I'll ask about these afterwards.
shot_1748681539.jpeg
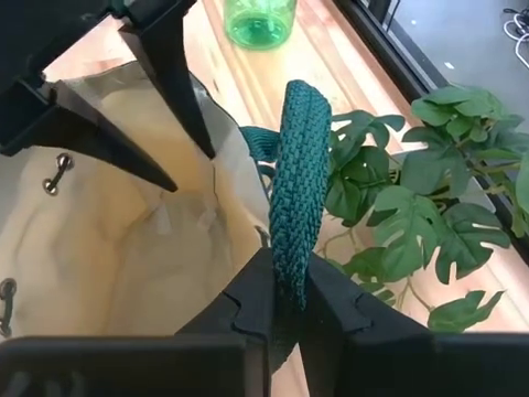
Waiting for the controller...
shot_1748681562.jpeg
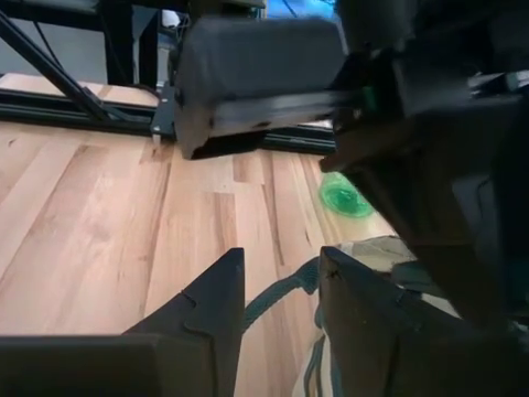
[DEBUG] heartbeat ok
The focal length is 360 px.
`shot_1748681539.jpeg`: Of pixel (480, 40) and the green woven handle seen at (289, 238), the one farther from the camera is pixel (480, 40).
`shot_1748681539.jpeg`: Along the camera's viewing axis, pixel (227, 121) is 7.2 inches out.
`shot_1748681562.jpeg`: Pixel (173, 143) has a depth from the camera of 22.6 inches.
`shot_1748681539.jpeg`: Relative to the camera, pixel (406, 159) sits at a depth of 8.9 inches.
